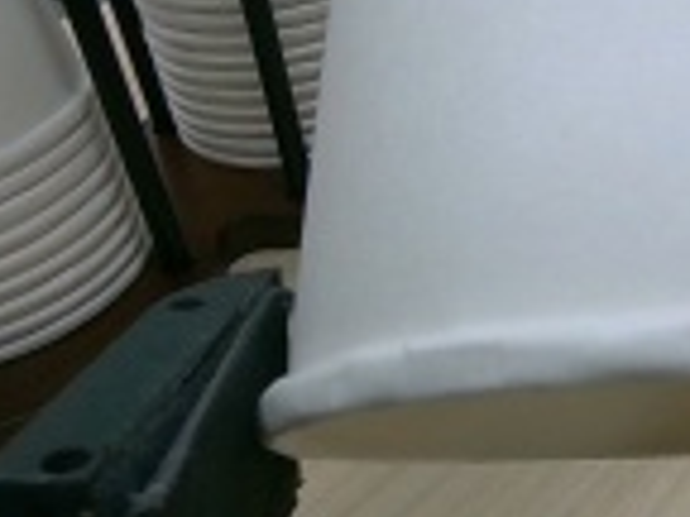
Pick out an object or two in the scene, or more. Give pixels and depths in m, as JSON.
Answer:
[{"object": "cup", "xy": [644, 40], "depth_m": 0.066}]

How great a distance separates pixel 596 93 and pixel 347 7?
0.088ft

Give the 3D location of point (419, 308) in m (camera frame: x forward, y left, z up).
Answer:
(0.070, -0.005, -0.003)

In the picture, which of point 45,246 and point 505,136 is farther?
point 45,246

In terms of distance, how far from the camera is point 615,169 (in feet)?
0.209

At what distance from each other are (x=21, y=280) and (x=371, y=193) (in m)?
0.170

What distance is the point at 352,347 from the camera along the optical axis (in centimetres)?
7.4

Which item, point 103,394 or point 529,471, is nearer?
point 103,394

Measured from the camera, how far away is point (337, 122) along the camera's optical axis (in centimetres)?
8.2

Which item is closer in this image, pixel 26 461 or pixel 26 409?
pixel 26 461

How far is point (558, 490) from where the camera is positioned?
19.4cm

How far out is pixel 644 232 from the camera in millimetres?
62

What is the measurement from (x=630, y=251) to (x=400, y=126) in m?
0.021

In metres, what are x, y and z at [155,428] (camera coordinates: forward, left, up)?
(0.077, 0.013, -0.012)

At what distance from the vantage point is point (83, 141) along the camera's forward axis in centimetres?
23.6

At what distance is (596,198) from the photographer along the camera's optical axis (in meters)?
0.064

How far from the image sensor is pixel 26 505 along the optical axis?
7.1 cm
